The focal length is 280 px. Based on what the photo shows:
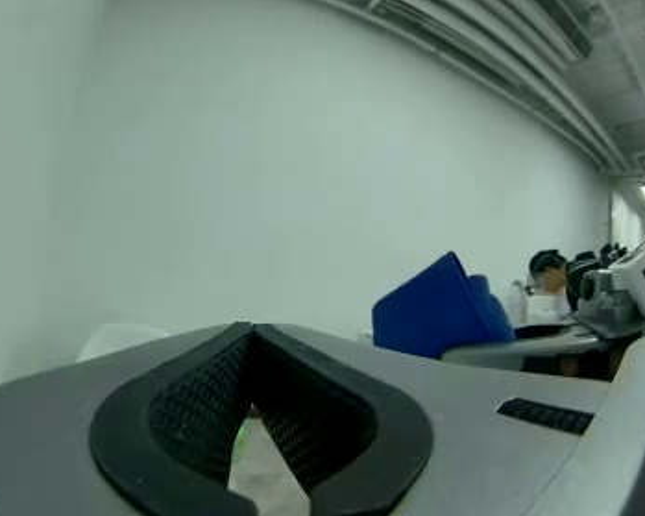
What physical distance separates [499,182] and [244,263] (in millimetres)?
2215

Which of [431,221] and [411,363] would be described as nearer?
[411,363]

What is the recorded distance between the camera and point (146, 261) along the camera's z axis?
3.954 feet

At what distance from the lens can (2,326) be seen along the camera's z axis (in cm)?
67.9

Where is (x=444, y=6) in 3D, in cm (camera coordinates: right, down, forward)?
(93.7, -156.7, 139.4)

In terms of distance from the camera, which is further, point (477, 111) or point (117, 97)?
point (477, 111)

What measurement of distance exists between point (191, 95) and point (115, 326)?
3.866ft

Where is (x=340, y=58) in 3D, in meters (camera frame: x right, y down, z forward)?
(0.181, -1.234, 1.503)

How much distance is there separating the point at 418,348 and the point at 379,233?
1562 millimetres

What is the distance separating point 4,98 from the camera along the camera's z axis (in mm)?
411

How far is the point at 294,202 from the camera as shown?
1497mm

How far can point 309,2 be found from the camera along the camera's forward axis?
1356 millimetres

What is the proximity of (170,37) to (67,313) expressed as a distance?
160.1cm

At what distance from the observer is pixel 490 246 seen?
2274mm

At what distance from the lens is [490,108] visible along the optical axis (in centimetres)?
219.6

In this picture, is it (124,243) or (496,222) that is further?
(496,222)

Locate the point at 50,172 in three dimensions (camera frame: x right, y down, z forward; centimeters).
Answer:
(-122.3, -32.9, 84.4)

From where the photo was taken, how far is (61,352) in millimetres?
1061

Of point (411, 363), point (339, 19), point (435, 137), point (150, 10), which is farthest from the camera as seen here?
point (435, 137)

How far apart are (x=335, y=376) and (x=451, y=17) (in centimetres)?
226.2

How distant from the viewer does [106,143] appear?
1008mm

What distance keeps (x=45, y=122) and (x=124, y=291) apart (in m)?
0.888

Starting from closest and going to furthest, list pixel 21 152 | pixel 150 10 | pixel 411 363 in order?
pixel 411 363 < pixel 21 152 < pixel 150 10
